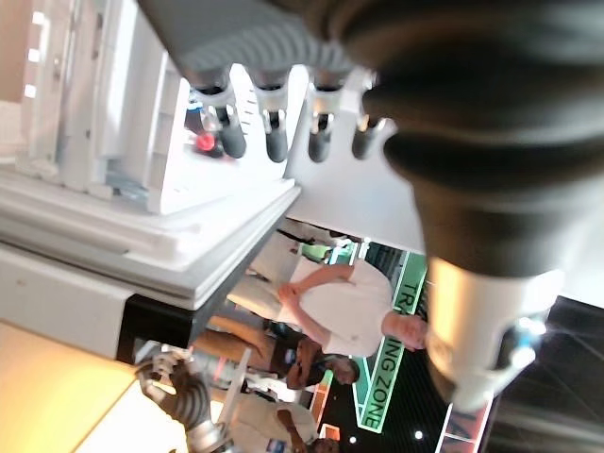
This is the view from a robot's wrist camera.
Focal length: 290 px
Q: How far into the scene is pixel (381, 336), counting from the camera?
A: 46.4 in.
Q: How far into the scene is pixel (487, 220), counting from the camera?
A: 2.5 in.
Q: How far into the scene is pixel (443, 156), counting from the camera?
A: 2.4 in.
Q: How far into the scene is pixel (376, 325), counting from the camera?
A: 46.2 in.
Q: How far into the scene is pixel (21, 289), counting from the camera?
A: 6.5 in.
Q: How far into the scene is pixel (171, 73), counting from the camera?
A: 8.0 in.
